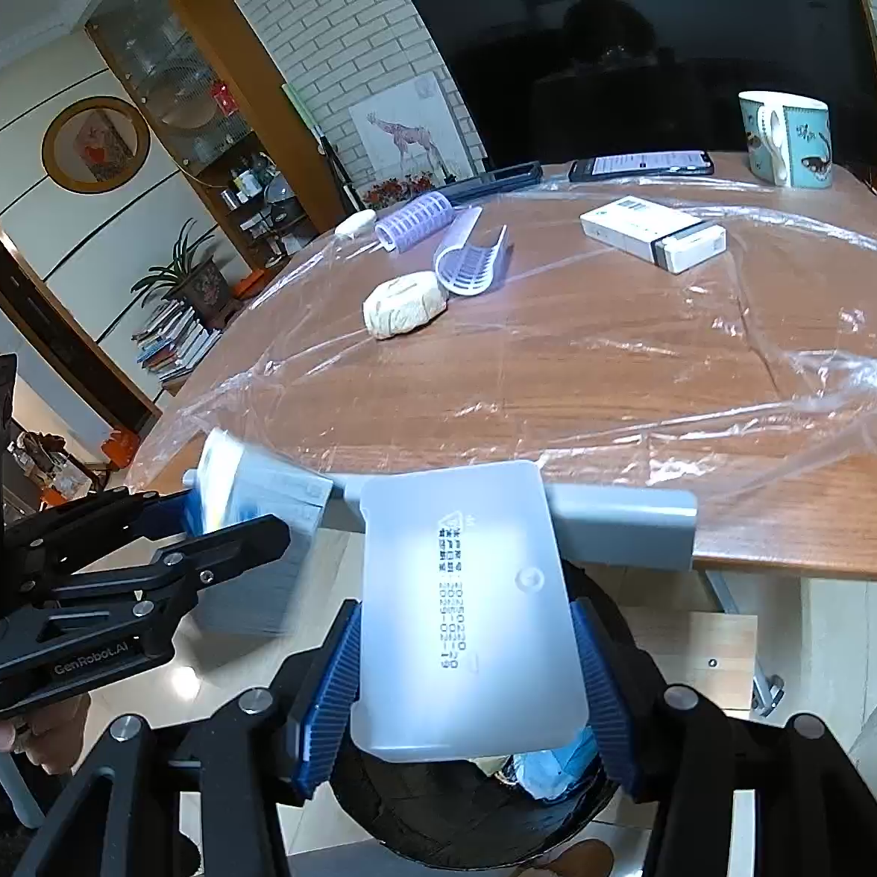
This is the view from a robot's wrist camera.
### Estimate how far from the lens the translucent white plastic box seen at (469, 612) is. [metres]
0.109 metres.

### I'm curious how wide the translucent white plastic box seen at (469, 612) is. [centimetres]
5.1 centimetres.

